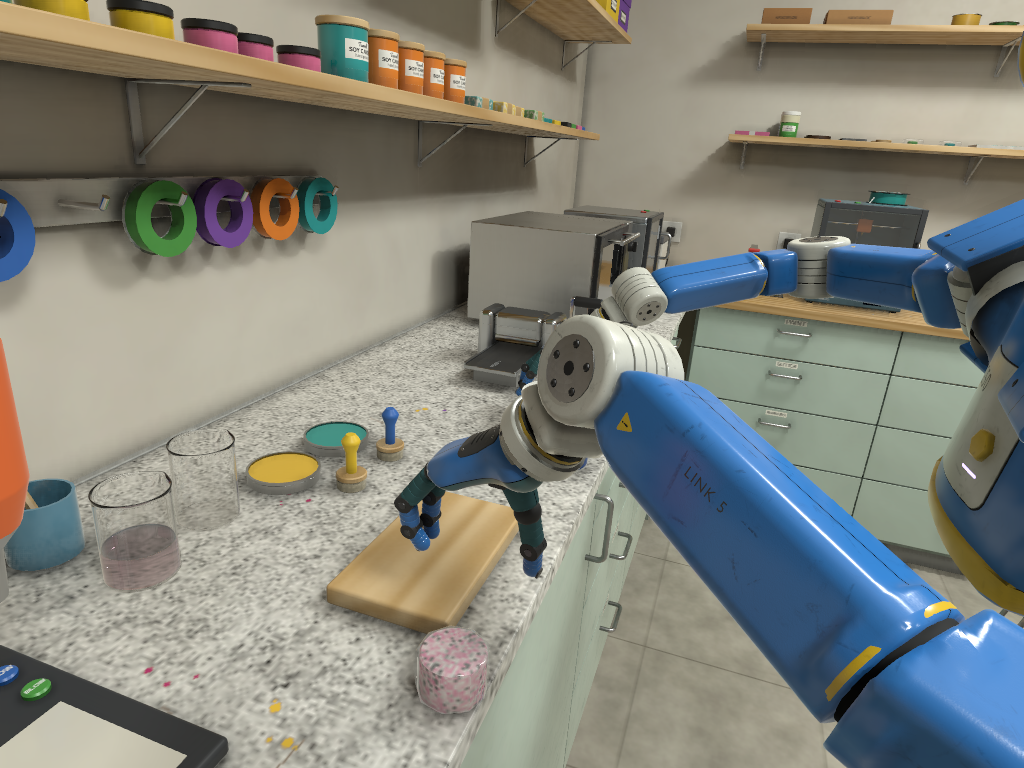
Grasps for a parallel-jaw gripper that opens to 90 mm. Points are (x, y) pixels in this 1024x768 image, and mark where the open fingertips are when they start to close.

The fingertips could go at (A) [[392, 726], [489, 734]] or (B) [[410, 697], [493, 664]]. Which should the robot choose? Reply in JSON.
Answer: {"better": "B", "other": "misses"}

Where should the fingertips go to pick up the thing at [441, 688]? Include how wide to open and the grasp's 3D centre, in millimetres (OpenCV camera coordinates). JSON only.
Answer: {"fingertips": [[401, 677], [499, 678]], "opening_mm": 81, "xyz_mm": [-51, 243, 538]}

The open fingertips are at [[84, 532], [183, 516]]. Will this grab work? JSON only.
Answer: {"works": true}

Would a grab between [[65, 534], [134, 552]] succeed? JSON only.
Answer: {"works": false, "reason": "slips"}

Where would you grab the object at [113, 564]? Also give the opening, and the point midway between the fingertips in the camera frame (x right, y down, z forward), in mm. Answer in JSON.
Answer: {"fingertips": [[94, 541], [186, 514]], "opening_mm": 79, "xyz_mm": [-354, 138, 623]}

